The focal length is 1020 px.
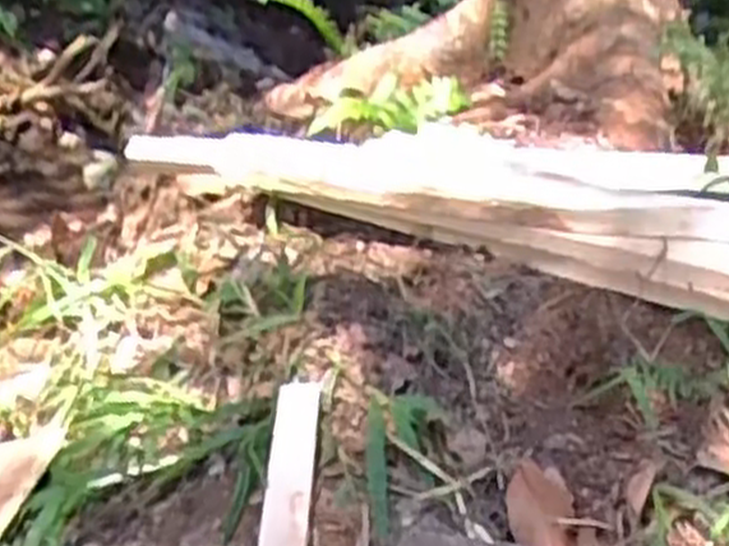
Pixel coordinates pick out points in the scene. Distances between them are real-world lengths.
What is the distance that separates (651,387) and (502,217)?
0.241 m

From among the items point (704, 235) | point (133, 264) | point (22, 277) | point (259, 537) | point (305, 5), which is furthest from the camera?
point (305, 5)

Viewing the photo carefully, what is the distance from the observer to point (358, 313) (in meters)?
1.060

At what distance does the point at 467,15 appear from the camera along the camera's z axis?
2.209 metres

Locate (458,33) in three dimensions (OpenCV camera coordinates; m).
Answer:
(0.205, -0.520, 2.194)

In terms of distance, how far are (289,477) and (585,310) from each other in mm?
368

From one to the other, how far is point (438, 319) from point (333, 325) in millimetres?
108

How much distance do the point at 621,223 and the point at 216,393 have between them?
0.453m

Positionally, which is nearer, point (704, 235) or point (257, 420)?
point (257, 420)

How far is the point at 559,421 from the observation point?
971 millimetres

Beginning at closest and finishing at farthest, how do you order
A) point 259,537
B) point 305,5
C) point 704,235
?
point 259,537
point 704,235
point 305,5

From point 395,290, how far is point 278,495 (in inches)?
11.64

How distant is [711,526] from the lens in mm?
882

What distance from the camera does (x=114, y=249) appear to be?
202.8 centimetres

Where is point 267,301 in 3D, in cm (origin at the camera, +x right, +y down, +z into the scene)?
(-9.7, 2.9, 102.9)

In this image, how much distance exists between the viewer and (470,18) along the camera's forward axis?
220.3 centimetres

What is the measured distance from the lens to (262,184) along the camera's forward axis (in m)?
1.240

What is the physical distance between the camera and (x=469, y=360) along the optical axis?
40.02 inches

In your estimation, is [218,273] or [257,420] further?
[218,273]

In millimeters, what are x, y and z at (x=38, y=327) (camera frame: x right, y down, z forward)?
(-359, 60, 1148)

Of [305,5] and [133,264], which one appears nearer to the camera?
[133,264]

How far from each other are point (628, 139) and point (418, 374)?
0.660 metres

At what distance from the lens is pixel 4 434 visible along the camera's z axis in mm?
1084
